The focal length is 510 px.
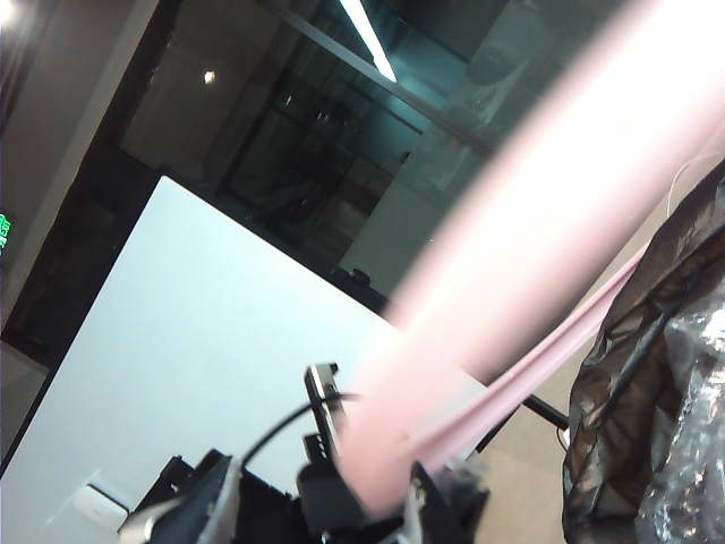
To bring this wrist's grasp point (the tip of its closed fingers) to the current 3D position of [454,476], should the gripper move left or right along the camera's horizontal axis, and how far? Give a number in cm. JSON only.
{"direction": "right", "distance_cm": 3.8}

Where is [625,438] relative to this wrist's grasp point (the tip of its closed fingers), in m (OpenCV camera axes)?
(0.109, 0.028, 0.106)

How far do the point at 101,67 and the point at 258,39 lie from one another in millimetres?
819

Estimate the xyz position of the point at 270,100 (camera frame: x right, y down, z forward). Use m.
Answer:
(-0.562, -0.966, 2.936)

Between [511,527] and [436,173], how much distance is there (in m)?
1.674

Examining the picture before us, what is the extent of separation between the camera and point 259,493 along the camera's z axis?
0.295 m

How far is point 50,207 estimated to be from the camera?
262.9 centimetres

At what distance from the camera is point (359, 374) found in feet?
3.441

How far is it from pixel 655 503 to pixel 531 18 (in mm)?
2769

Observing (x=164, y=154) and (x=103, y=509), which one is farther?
(x=164, y=154)

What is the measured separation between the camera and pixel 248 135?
3001mm

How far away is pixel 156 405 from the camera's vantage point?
1.082 metres

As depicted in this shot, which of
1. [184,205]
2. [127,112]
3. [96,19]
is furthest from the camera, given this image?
[127,112]

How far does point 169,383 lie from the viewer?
1.074 m

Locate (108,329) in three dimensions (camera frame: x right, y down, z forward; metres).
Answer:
(-0.541, 0.122, 1.074)

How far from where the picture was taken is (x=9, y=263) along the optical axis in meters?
2.710

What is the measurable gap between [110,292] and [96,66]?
1.909 metres

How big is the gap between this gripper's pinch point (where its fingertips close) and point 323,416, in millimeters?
157

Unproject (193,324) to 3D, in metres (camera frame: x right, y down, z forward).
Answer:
(-0.360, 0.111, 1.056)

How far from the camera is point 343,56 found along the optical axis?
2655 mm

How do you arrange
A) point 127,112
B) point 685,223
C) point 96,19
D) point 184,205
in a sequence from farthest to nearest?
1. point 127,112
2. point 96,19
3. point 184,205
4. point 685,223

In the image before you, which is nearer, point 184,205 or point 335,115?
point 184,205

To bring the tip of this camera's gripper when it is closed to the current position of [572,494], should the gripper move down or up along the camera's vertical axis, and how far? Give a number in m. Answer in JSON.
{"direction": "down", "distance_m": 0.049}

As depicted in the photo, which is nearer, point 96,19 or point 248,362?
point 248,362

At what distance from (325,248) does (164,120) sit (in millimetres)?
1137

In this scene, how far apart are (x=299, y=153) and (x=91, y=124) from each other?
105.3 cm

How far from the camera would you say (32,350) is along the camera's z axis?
291.0cm
